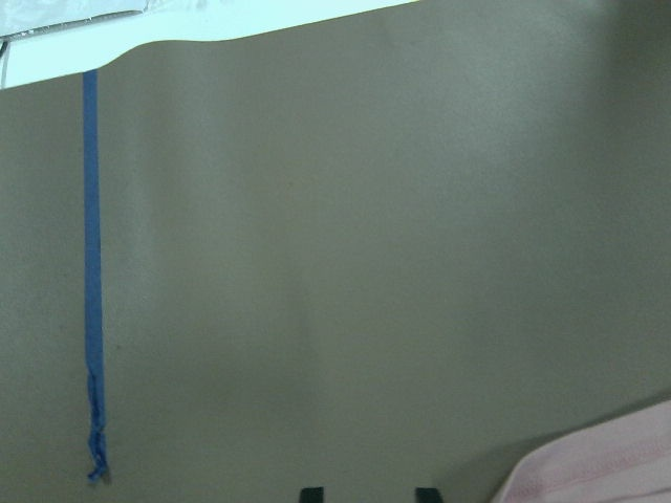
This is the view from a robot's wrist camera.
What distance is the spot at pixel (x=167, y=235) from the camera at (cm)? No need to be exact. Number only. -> 28
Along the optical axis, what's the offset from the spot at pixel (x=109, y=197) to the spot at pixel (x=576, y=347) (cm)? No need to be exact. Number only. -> -5
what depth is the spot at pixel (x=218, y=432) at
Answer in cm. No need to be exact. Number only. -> 24
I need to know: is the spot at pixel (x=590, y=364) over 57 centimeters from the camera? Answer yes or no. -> No.
